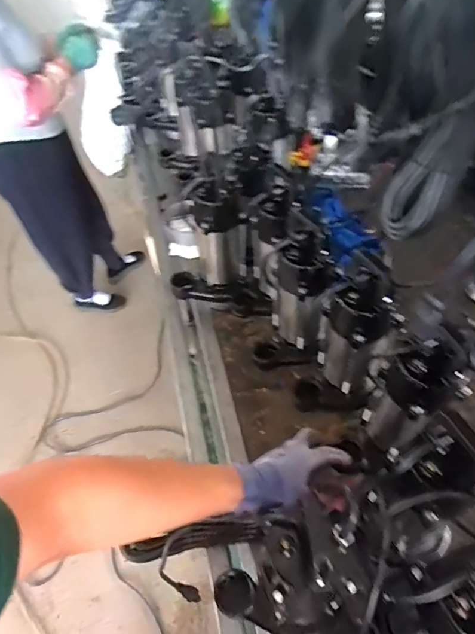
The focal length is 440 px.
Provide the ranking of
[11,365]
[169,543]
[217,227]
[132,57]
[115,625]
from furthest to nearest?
[11,365]
[132,57]
[115,625]
[217,227]
[169,543]

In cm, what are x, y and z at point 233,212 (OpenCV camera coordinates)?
(-0.6, -18.3, 79.8)

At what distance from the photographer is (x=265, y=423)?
2.555 feet

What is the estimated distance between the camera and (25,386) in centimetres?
181.4

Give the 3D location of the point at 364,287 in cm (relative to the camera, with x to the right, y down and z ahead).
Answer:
(18.0, -4.0, 62.3)

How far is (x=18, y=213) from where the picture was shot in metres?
1.630

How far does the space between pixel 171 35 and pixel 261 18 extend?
0.531 meters

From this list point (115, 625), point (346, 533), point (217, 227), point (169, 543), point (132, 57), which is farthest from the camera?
point (132, 57)

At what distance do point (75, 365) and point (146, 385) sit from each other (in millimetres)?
363

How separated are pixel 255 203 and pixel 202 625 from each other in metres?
1.175

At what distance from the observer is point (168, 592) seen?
1.250 m

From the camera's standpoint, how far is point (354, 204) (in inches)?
49.26

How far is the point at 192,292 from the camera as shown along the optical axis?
924mm

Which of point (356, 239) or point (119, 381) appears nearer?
point (356, 239)

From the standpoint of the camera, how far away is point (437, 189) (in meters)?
0.483

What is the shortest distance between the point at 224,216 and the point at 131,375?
3.774 ft

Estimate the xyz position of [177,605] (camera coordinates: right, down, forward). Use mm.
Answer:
(-180, 861, 1225)

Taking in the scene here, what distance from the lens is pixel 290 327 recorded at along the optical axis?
824 mm

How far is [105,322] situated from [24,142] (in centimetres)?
86.6

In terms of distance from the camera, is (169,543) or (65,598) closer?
(169,543)

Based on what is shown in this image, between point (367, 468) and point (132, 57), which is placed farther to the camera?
point (132, 57)

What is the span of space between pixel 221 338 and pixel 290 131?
47.8 cm

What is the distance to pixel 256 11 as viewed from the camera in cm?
87.4
